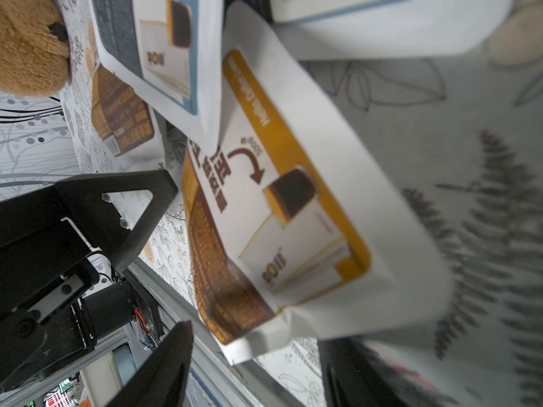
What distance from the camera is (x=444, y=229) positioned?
6.4 centimetres

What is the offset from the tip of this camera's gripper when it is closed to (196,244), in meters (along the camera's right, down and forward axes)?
(-0.027, -0.034, 0.005)

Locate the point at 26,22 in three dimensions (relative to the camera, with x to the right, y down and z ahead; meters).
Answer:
(-0.283, -0.195, 0.240)

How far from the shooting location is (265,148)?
0.212 feet

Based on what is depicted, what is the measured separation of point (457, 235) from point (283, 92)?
5.8 centimetres

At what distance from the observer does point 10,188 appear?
447mm

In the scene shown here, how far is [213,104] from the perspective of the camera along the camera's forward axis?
0.227 feet

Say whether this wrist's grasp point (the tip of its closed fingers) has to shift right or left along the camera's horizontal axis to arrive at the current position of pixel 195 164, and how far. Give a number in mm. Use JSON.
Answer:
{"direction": "left", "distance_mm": 24}

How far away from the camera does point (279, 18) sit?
0.07 metres

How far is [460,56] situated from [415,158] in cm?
2.2

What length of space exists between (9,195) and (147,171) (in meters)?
0.59

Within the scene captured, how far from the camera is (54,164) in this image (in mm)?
496

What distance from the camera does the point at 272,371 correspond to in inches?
5.55

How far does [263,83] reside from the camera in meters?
0.07

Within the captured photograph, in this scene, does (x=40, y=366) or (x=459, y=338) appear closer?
(x=459, y=338)

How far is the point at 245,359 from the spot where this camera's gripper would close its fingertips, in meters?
0.01

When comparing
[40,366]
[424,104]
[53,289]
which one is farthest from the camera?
[40,366]

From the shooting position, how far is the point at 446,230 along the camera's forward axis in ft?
0.21

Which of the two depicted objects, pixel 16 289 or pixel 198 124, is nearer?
pixel 198 124

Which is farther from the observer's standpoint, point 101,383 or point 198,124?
point 101,383

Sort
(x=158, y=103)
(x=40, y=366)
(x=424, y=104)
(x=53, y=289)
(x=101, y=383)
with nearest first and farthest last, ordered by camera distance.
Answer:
(x=424, y=104)
(x=158, y=103)
(x=53, y=289)
(x=40, y=366)
(x=101, y=383)

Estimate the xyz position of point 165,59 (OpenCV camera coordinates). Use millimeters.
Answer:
(-39, -48, 79)

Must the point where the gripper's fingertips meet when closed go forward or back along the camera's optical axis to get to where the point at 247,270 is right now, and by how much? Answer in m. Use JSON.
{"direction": "back", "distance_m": 0.022}

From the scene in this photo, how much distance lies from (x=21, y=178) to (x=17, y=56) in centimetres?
34.2

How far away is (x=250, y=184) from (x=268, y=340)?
2.04 inches

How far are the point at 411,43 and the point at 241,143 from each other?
0.05 meters

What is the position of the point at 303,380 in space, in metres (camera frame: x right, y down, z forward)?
(0.017, 0.087, 0.122)
